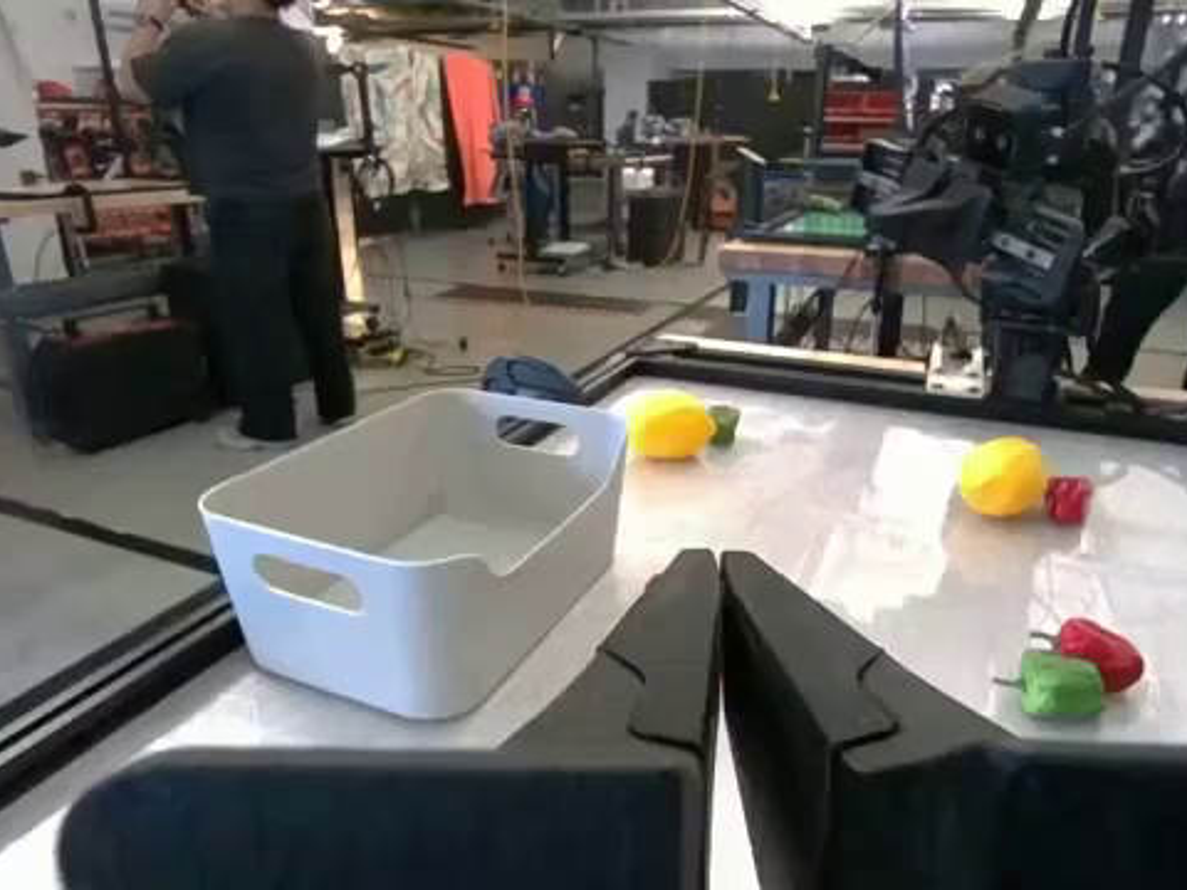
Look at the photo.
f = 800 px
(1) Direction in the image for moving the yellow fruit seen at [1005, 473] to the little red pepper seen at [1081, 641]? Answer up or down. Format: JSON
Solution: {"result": "down"}
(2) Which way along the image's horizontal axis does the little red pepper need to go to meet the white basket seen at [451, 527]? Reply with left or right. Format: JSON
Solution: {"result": "left"}
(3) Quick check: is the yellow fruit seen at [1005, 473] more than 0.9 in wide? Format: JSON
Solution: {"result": true}
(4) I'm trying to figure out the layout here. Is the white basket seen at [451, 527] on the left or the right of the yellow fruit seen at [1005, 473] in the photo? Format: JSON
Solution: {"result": "left"}
